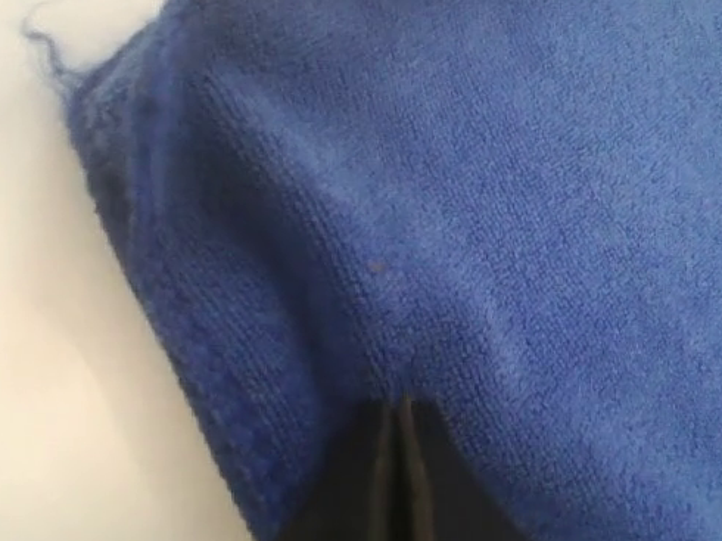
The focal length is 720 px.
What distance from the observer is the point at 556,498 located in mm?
130

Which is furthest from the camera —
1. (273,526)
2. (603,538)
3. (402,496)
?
(603,538)

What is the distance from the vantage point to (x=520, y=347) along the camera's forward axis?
13.4cm

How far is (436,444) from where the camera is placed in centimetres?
9.9

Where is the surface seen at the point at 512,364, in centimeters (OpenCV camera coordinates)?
(2.7, 1.7, 13.1)

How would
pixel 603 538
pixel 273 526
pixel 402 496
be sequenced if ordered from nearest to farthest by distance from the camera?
pixel 402 496
pixel 273 526
pixel 603 538

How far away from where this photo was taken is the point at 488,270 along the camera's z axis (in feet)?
0.442

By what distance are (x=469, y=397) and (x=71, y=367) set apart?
0.066 metres

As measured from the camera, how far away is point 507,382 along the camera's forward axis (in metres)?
0.129

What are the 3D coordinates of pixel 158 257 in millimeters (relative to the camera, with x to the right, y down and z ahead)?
(-32, -2, 114)

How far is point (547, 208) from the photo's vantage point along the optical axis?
0.147 metres

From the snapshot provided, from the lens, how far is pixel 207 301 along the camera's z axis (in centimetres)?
11.5

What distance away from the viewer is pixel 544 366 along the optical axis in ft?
0.447

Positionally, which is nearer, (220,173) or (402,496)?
(402,496)

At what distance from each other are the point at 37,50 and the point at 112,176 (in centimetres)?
2.7

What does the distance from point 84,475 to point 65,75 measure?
66 millimetres

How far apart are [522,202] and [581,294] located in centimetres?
2.2

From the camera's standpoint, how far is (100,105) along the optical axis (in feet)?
0.390

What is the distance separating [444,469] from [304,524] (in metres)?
0.020

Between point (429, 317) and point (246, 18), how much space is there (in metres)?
0.060

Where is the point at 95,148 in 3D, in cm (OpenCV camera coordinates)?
(-4.3, -2.0, 11.9)
